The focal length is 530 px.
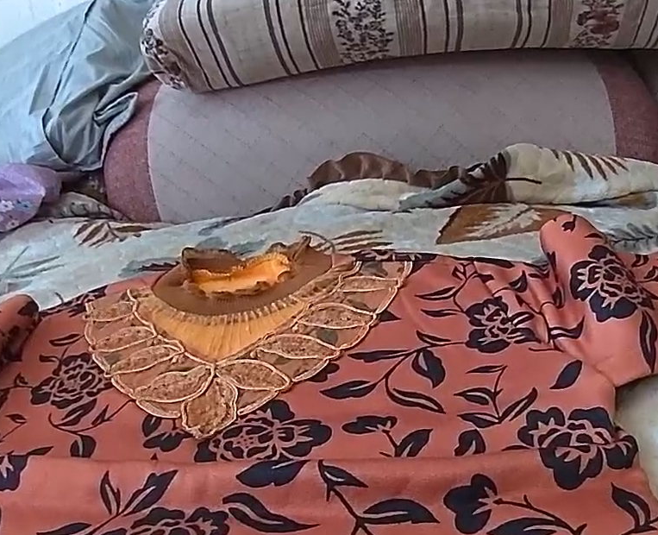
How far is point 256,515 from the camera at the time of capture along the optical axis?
0.212 metres

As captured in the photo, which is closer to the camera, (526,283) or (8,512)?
(8,512)

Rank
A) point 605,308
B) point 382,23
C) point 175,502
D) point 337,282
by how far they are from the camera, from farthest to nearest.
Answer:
point 382,23 > point 337,282 > point 605,308 > point 175,502

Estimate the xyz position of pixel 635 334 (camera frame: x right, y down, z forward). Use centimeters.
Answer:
(18.7, 3.2, 28.6)

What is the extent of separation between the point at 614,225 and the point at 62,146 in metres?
0.739

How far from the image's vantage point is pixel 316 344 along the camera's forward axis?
35.7 cm

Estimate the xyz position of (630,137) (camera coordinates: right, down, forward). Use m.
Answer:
(0.419, -0.204, 0.656)

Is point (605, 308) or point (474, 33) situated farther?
point (474, 33)

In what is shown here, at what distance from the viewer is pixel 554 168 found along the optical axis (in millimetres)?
596

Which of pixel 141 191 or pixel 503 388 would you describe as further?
pixel 141 191

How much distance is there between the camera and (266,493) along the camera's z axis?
222 millimetres

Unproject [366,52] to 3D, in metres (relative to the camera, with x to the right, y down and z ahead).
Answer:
(0.046, -0.279, 0.644)

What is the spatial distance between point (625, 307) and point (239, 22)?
51.7 cm

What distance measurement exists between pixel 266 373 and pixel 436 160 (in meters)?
0.424

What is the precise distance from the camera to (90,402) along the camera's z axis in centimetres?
32.5

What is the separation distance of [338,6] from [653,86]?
487mm

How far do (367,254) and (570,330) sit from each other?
0.661 ft

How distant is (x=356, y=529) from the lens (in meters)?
0.202

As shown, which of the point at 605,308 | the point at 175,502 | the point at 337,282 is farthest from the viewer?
the point at 337,282

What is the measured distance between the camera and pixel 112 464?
0.251 meters

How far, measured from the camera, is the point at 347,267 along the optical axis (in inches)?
17.95

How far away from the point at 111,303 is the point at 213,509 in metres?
0.282

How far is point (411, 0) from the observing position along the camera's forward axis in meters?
0.573
